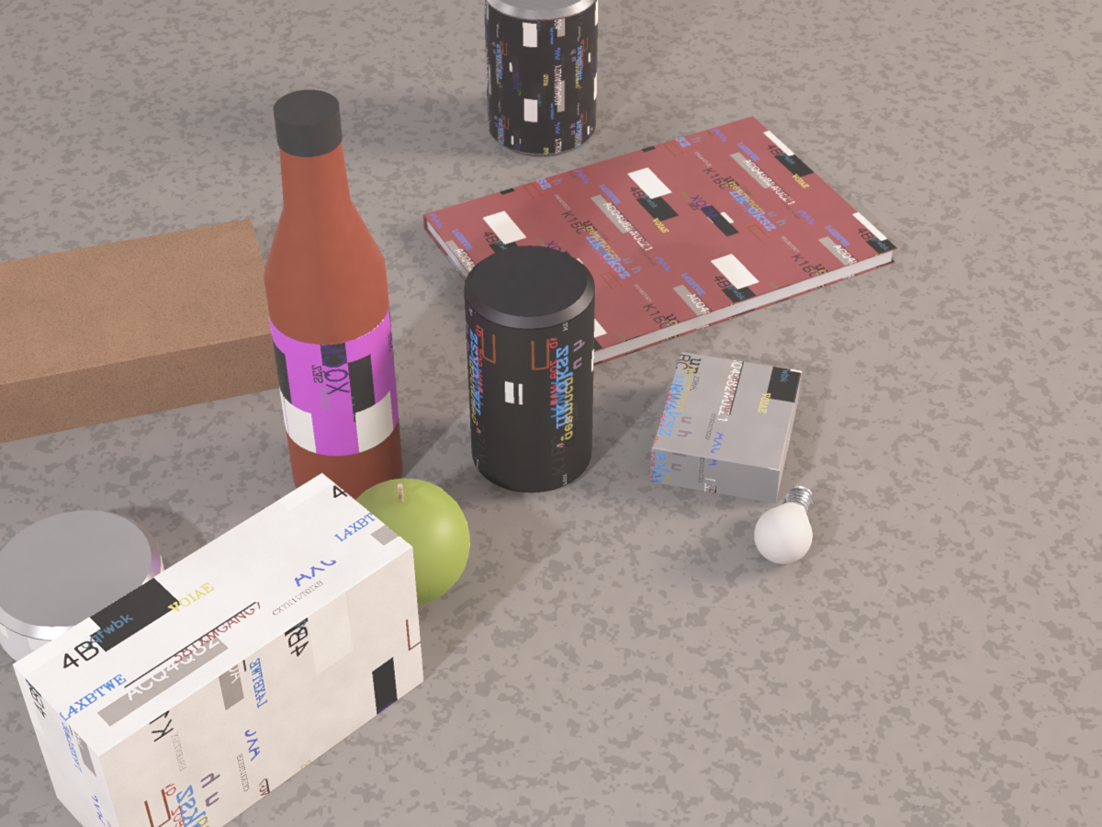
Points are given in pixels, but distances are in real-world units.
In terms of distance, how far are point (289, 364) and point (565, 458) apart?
156mm

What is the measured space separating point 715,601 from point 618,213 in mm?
317

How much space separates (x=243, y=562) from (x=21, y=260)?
0.342 m

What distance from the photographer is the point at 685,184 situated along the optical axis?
1.120 metres

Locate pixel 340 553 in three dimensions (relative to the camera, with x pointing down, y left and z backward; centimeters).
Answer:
(6.2, 9.3, -76.7)

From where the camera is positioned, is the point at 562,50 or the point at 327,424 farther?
the point at 562,50

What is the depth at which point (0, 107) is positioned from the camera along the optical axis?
1210 mm

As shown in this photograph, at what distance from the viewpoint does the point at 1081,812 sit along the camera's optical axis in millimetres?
780

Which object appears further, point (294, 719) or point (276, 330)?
point (276, 330)

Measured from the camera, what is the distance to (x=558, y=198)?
3.636ft

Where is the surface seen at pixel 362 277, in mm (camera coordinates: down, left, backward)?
(-66, 91, -831)

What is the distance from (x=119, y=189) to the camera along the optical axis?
3.731 ft

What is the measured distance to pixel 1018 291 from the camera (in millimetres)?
1056

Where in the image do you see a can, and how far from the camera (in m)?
(530, 367), 0.864 m

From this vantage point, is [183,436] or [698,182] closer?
[183,436]

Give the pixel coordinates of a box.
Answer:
[229,666]

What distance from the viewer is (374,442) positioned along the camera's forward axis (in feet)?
2.942

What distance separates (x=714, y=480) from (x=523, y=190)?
0.283 metres

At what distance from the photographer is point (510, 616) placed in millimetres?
866
